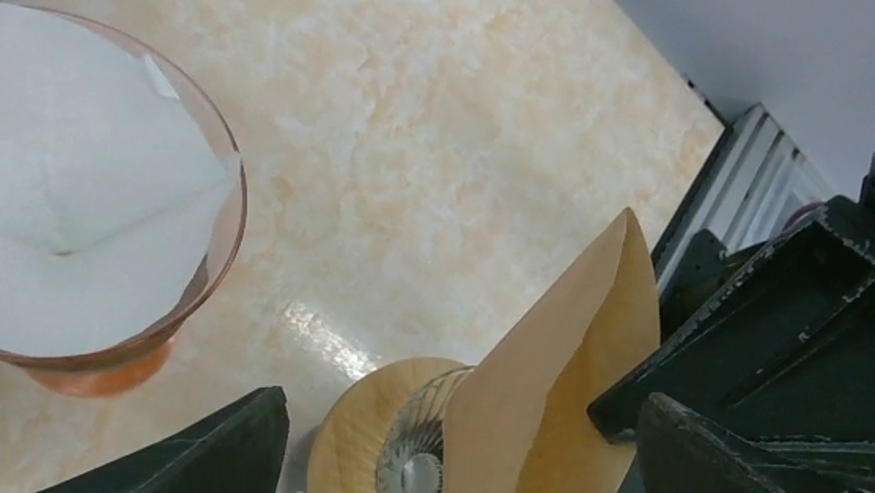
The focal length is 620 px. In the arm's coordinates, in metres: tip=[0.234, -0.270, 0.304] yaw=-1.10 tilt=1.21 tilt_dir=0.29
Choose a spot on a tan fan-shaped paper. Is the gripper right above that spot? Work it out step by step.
Tan fan-shaped paper: pixel (534, 478)
Going straight down, the gripper lands at: (318, 458)
Gap right in the image ≈ 0.029 m
Gap up in the image ≈ -0.015 m
Image right, in the arm's axes = (cos(yaw), sin(yaw)) = (cos(-1.10), sin(-1.10)) = (0.454, -0.891)
Image up, in the arm's axes = (-sin(yaw), cos(yaw)) = (0.891, 0.454)
Move = gap right * image right + gap up * image up = 0.029 * (0.454, -0.891) + (-0.015) * (0.891, 0.454) = (0.000, -0.033) m
Goal = tip + move = (0.234, -0.270) + (0.000, -0.033) = (0.234, -0.303) m
Length of the move = sqrt(0.000^2 + (-0.033)^2) = 0.033 m
Lined up (within 0.02 m)? 0.033 >= 0.02, so no
